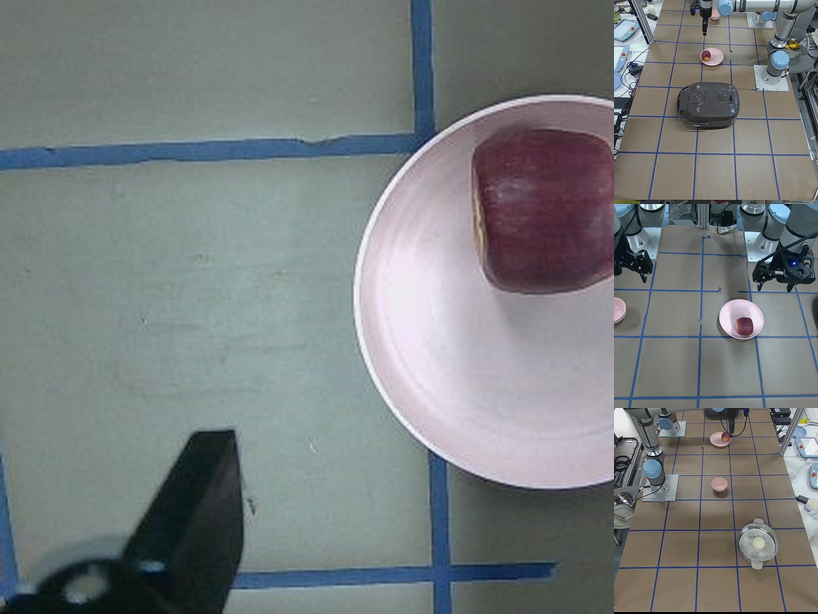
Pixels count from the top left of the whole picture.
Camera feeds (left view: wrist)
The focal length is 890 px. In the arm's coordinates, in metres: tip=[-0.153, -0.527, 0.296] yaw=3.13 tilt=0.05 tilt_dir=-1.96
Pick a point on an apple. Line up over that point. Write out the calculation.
Apple: pixel (550, 206)
Spot straight below the gripper: (467, 220)
Error right in the picture ~ 0.034 m
Error up in the picture ~ 0.014 m
Picture right, in the arm's axes = (cos(yaw), sin(yaw)) = (cos(3.13), sin(3.13)) = (-1.000, 0.012)
Picture up, in the arm's axes = (-sin(yaw), cos(yaw)) = (-0.012, -1.000)
Move = error right * picture right + error up * picture up = 0.034 * (-1.000, 0.012) + 0.014 * (-0.012, -1.000) = (-0.034, -0.014) m
Target = tip + move = (-0.153, -0.527) + (-0.034, -0.014) = (-0.187, -0.541) m
Distance to move = sqrt((-0.034)**2 + (-0.014)**2) = 0.037 m
Lined up already (within 0.02 m)? 0.037 >= 0.02, so no
